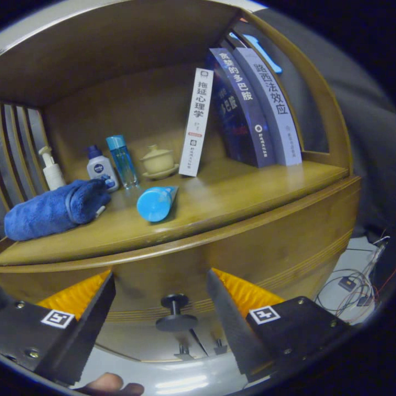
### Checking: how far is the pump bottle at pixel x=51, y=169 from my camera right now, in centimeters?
Somewhere near 31.5 centimeters.

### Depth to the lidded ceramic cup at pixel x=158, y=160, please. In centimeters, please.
It's 35.7 centimeters away.

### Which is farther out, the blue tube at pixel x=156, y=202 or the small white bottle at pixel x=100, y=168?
My answer is the small white bottle.

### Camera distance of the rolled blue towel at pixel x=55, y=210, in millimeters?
About 173 millimeters.

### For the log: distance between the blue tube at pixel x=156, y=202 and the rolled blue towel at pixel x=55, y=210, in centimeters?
Close to 14.1 centimeters.

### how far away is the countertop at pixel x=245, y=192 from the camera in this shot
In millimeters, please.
Approximately 187 millimeters.

